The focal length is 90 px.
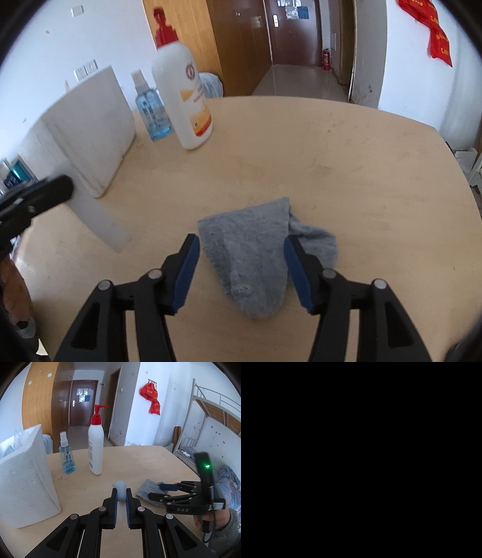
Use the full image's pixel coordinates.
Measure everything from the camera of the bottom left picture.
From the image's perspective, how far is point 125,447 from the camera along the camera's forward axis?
0.466 meters

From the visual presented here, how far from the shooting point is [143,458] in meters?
0.410

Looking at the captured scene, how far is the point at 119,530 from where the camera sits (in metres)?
0.161

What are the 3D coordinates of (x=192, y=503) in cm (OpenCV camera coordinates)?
(12.1, 6.1, 11.3)

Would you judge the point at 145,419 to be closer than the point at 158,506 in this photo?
No

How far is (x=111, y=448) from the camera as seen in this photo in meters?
0.435

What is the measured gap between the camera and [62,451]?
22.0 centimetres

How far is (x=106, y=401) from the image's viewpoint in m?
2.222

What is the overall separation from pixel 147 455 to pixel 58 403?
1.980m

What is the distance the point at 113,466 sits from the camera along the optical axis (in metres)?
0.328

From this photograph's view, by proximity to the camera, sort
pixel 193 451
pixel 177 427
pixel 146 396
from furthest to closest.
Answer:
pixel 177 427 → pixel 193 451 → pixel 146 396

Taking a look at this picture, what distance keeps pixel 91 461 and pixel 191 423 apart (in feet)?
8.172

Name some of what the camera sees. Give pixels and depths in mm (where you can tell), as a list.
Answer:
- small blue spray bottle (67, 458): 238 mm
- pale blue soft strip (120, 491): 117 mm
- sock (148, 490)
- white foam block (26, 475)

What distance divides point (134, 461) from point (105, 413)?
268.1 centimetres

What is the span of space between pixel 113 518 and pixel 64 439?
0.770 ft

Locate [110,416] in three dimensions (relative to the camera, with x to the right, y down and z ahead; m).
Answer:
(-0.321, -1.508, 2.481)

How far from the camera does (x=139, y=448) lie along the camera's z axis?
486 millimetres

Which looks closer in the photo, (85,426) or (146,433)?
(146,433)
